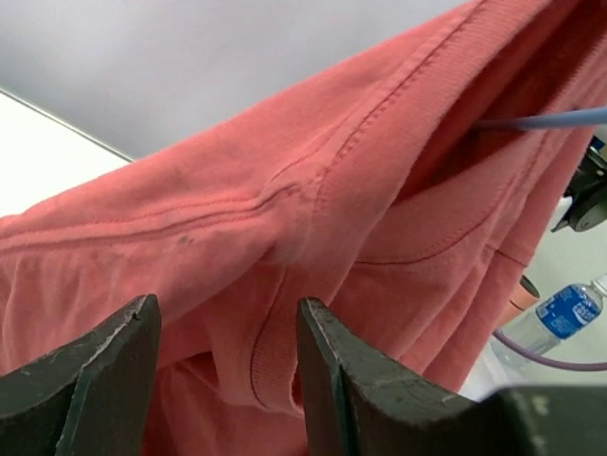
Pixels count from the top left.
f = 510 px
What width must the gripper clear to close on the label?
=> 76mm
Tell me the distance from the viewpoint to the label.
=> 753mm
